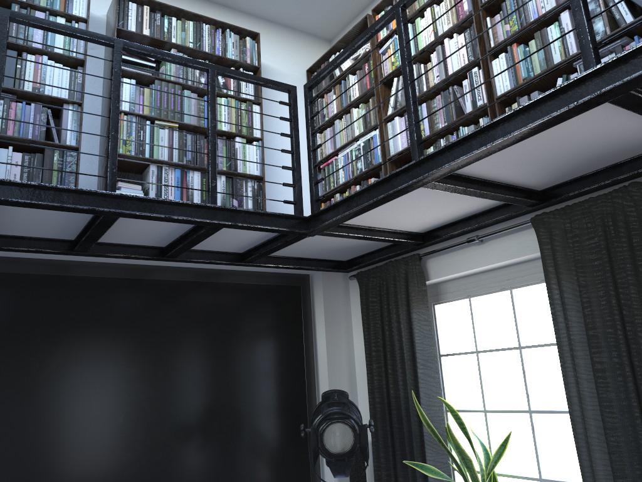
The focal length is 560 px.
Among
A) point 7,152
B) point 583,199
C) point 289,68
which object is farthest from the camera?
point 289,68

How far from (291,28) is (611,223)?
10.4 ft

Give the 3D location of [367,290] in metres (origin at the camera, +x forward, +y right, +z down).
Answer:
(4.00, 0.34, 0.52)

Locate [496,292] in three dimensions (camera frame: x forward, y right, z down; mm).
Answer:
(3312, 1048, 441)

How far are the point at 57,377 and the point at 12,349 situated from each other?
0.96ft

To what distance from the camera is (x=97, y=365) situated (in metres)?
3.32

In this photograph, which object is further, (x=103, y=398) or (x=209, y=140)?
(x=103, y=398)

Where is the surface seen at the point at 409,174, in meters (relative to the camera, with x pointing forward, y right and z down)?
(2.49, 0.39, -0.20)

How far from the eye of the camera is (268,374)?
3902mm

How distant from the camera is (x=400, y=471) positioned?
3.48 m

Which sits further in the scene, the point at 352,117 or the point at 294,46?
the point at 294,46

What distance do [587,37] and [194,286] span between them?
282 centimetres

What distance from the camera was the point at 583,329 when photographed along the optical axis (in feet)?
8.54

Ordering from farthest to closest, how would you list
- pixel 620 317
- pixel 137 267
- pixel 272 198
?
pixel 272 198 → pixel 137 267 → pixel 620 317

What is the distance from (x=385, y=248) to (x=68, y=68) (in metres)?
2.34

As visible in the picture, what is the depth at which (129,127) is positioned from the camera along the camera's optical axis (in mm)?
3405

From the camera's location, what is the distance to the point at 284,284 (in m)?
4.16

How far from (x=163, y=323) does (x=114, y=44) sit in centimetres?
175

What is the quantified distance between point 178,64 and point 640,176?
2.36 m

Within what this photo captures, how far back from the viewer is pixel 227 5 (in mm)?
4415

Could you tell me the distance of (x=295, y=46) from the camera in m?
4.72

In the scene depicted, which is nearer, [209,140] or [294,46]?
[209,140]

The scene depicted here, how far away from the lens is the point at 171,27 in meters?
3.80
